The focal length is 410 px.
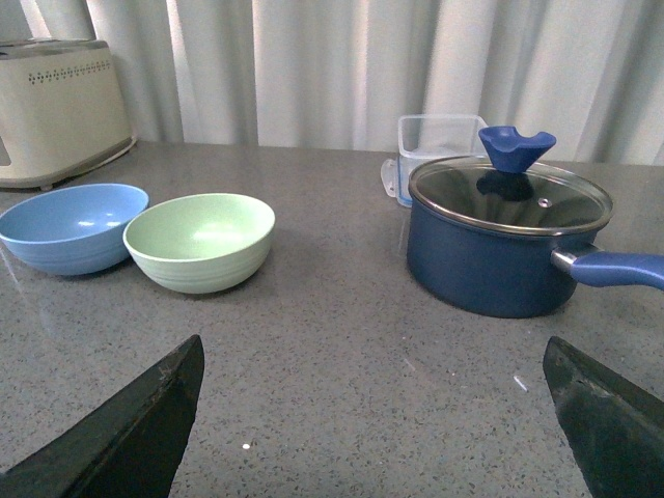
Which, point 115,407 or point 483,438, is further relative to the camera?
point 483,438

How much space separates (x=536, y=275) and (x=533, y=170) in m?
0.12

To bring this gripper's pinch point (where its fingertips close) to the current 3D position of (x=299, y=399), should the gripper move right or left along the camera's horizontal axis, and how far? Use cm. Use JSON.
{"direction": "left", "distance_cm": 3.0}

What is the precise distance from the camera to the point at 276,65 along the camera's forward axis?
0.71 meters

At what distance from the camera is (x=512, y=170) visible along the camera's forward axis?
35.5 centimetres

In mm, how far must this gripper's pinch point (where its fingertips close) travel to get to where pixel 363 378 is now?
208

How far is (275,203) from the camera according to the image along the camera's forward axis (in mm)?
561

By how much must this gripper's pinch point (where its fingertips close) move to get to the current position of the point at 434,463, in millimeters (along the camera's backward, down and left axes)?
(-140, 100, -52)

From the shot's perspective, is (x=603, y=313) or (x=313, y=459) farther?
(x=603, y=313)

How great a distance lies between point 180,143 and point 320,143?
28.3cm

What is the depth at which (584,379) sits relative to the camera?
85mm

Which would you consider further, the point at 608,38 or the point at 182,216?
the point at 608,38

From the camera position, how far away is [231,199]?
437mm

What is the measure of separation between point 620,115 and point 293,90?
573mm

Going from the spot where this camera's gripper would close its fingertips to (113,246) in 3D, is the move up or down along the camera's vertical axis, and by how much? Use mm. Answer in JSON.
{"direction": "up", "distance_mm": 30}

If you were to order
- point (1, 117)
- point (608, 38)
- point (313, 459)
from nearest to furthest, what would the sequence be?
point (313, 459) < point (1, 117) < point (608, 38)

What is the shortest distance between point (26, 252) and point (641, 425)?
43.3cm

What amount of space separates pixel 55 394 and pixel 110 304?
10.1cm

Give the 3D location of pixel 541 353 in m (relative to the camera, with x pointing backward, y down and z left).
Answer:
(-0.319, 0.077, -0.162)

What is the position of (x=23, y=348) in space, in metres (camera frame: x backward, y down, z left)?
(-0.322, 0.074, 0.243)

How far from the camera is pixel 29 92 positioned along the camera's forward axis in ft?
1.81

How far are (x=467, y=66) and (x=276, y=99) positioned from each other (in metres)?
0.33

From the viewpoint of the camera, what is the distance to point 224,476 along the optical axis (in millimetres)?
234

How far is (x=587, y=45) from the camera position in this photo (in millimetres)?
630

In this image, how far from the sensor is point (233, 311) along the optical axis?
36.1 centimetres

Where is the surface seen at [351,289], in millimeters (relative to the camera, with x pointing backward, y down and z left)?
(-390, 34, -18)

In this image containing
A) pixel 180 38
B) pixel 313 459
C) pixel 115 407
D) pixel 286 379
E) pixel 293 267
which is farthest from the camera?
pixel 180 38
